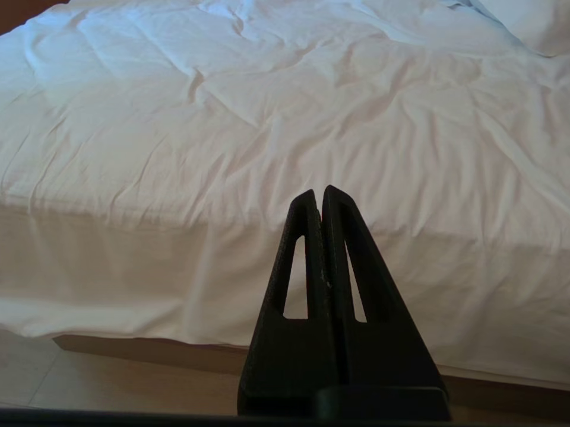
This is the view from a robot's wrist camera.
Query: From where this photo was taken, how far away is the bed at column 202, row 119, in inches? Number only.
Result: 20.6
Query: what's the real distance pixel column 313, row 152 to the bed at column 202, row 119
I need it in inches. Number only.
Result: 6.6
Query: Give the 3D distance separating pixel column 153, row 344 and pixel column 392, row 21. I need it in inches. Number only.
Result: 33.1
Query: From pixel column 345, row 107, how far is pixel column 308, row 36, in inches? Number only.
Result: 11.6
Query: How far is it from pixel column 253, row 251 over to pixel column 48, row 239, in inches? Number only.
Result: 11.1
